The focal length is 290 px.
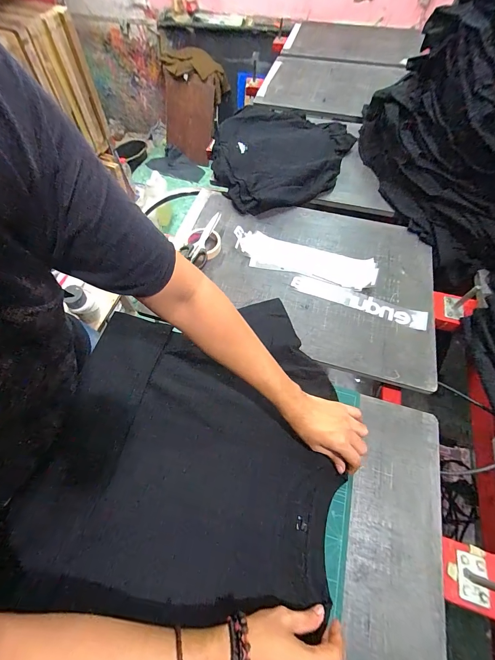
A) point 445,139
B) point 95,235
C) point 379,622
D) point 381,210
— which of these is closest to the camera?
point 95,235

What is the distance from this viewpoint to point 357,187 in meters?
0.88

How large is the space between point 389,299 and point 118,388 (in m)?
0.62

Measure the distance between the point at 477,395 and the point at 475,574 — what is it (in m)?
0.30

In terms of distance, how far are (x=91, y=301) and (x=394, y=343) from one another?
4.076ft

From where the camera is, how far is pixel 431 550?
476 mm

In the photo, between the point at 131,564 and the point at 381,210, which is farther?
the point at 381,210

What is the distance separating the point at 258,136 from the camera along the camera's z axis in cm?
97.9

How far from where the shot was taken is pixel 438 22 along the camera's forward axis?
0.68m

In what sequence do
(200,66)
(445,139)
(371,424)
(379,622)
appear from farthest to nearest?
(200,66), (445,139), (371,424), (379,622)

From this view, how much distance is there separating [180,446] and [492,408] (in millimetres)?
605

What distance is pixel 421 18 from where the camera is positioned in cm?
171.0

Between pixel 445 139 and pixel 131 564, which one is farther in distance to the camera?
pixel 445 139

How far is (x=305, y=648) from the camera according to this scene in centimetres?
35.8

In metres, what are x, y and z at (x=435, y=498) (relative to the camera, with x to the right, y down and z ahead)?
(0.301, 0.272, 0.509)

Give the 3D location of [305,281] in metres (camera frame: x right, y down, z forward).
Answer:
(0.135, -0.119, 0.700)

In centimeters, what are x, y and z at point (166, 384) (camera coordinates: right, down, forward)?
(-16.4, 10.3, 56.0)

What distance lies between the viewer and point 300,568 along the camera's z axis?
452 mm

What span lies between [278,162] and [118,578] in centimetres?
105.4

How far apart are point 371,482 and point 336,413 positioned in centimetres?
13.7

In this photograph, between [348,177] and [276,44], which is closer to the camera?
[348,177]

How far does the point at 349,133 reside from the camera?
38.20 inches

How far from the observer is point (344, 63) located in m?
1.29
